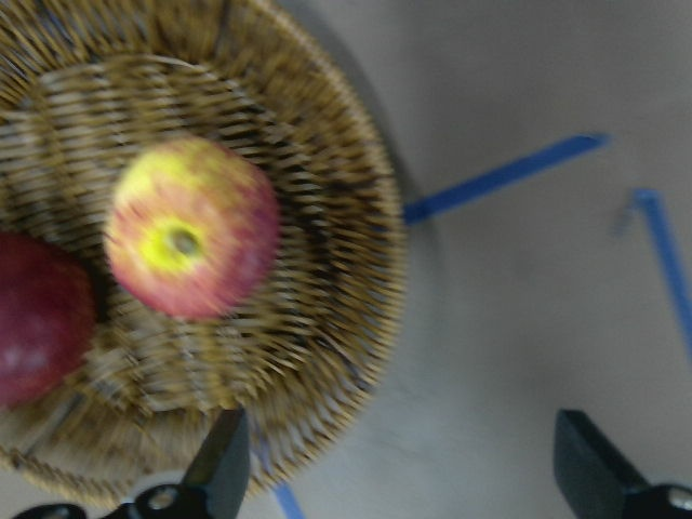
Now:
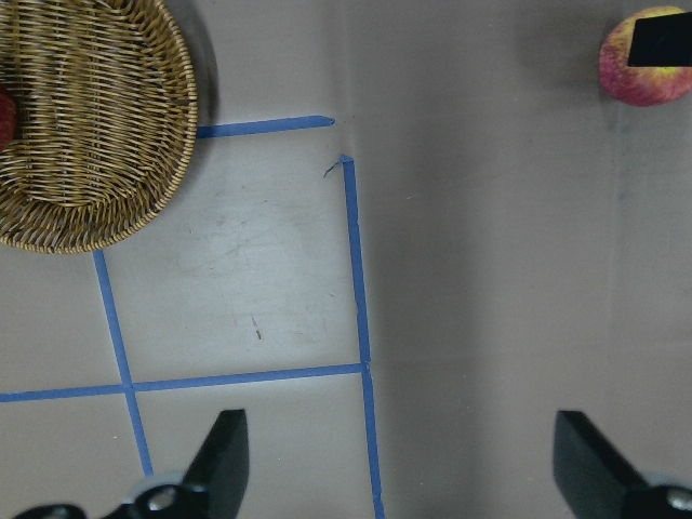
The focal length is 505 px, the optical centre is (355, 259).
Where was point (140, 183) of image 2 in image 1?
[309, 338]
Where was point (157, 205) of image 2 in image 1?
[364, 377]
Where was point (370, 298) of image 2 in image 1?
out of view
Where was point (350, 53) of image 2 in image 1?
[618, 14]
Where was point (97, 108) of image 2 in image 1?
hidden
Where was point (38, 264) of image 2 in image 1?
hidden
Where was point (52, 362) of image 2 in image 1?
out of view
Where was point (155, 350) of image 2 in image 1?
out of view
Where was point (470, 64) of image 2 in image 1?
out of view
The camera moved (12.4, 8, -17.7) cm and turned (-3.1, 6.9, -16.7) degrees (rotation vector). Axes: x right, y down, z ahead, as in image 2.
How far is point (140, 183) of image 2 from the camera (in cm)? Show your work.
Match in image 1: (309, 338)
Lens distortion: small
With the camera's turn undone = (309, 338) rotated by (3.1, -6.9, 16.7) degrees = (231, 286)
Parallax in y = 286 - 183 = 103 px
Pixels from centre = 286 - 259 = 27 px
Depth = (focal length × move down - pixels from centre × move ahead) / parallax = (505 × 8 - 27 × (-17.7)) / 103 = (4040 - (-477.9)) / 103 = 4517.9 / 103 = 43.9 cm
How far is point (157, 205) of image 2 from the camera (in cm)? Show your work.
Match in image 1: (364, 377)
Lens distortion: small
With the camera's turn undone = (364, 377) rotated by (3.1, -6.9, 16.7) degrees = (274, 339)
Parallax in y = 339 - 205 = 134 px
Pixels from centre = 339 - 259 = 80 px
Depth = (focal length × move down - pixels from centre × move ahead) / parallax = (505 × 8 - 80 × (-17.7)) / 134 = (4040 - (-1416)) / 134 = 5456 / 134 = 40.7 cm
